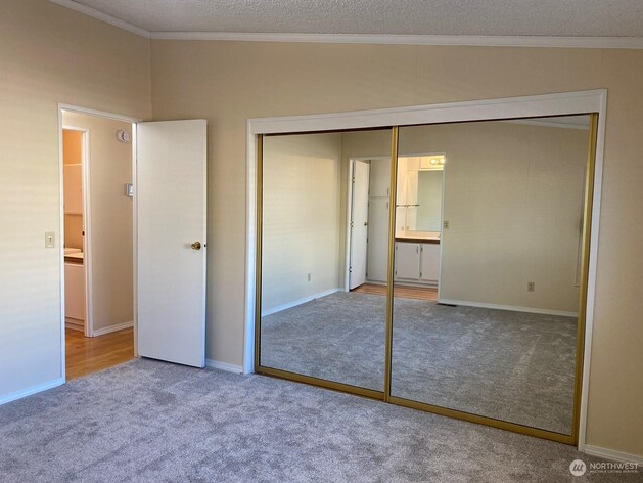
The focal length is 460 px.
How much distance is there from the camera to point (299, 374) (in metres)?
3.54

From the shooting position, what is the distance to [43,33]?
307 centimetres

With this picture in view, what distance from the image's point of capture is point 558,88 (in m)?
2.54

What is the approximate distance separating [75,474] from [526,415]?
2.56 metres

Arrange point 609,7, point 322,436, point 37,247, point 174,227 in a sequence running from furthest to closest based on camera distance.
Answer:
1. point 174,227
2. point 37,247
3. point 322,436
4. point 609,7

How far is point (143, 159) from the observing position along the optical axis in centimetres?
377

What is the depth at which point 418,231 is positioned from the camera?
11.7 feet

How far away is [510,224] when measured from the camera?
3.25 metres

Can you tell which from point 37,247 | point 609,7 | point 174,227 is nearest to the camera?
point 609,7

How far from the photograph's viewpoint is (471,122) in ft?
9.43

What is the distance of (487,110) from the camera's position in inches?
108

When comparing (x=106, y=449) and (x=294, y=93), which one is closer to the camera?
(x=106, y=449)

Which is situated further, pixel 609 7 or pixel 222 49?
pixel 222 49

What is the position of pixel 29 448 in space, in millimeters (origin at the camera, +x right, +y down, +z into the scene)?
(-1565, 1108, 2453)

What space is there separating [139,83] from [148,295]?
1757 mm

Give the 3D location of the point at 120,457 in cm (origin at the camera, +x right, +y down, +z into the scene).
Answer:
(-105, 112, 238)

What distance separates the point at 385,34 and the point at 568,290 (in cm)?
201

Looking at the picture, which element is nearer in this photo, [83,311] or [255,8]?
[255,8]

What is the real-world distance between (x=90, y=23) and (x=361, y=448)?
11.3 feet

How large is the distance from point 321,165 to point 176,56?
1494mm

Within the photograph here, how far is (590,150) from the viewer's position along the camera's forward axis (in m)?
2.54

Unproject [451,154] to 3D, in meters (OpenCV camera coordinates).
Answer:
(0.97, -0.65, 3.40)

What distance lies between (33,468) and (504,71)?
10.9 ft
